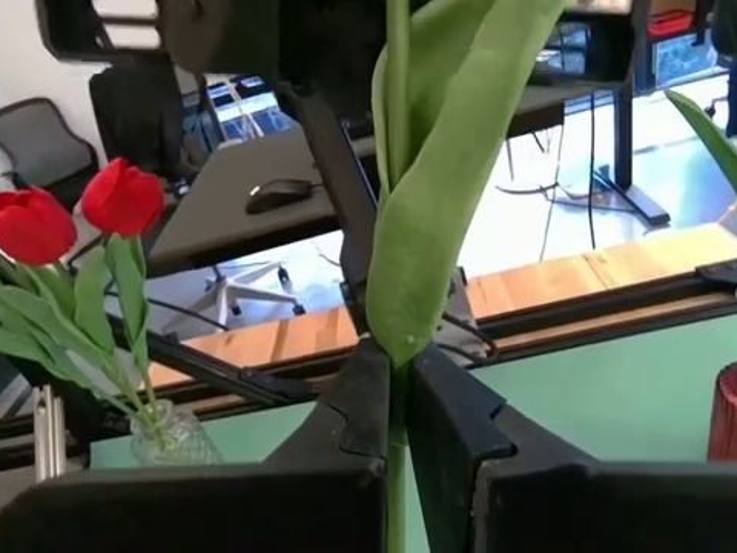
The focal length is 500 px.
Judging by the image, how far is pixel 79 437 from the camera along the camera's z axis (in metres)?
0.540

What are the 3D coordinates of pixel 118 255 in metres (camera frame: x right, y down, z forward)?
(-0.153, -0.013, 0.302)

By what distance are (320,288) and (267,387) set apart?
181.4cm

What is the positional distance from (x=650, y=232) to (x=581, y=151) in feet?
3.256

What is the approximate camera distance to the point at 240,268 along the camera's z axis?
8.396ft

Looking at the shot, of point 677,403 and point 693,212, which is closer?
point 677,403

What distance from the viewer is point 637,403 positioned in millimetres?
430

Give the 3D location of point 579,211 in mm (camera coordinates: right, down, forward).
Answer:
(1011, -313, 2395)

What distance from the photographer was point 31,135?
10.071ft

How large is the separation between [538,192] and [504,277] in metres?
2.180

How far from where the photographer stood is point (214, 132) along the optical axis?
2122 millimetres

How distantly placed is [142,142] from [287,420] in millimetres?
1792

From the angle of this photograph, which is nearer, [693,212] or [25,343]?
[25,343]

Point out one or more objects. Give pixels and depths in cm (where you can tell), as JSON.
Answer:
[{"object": "stem", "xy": [395, 332], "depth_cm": 9.7}, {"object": "clear vase", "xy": [172, 438]}]

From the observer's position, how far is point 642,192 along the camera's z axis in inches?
92.54

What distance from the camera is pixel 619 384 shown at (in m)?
0.449

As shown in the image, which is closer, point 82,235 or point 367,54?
point 367,54

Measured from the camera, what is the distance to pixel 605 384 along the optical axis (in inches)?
17.82
